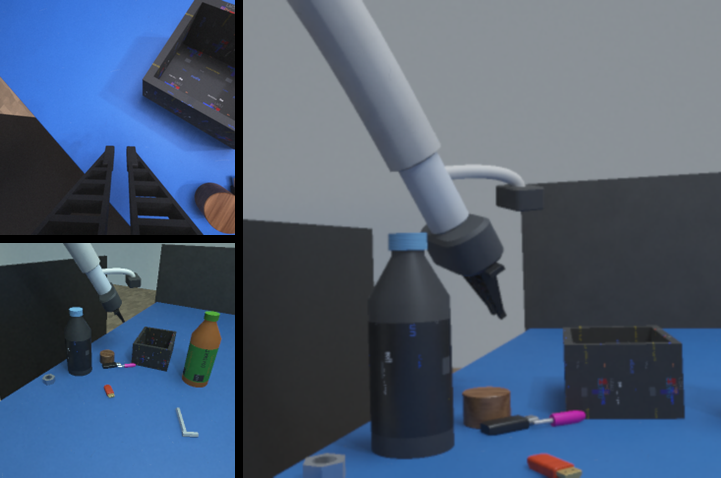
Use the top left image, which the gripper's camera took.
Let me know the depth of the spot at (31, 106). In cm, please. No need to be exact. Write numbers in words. Twenty-three centimetres
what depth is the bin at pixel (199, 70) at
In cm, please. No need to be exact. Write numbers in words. Eighteen centimetres
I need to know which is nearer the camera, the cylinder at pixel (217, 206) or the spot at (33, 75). The cylinder at pixel (217, 206)
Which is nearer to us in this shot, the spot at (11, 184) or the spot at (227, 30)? The spot at (227, 30)
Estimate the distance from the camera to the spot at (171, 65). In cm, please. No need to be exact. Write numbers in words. Eighteen centimetres
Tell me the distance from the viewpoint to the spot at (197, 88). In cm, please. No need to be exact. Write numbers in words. Seventeen centimetres
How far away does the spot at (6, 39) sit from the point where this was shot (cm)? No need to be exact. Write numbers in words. Twenty-five centimetres
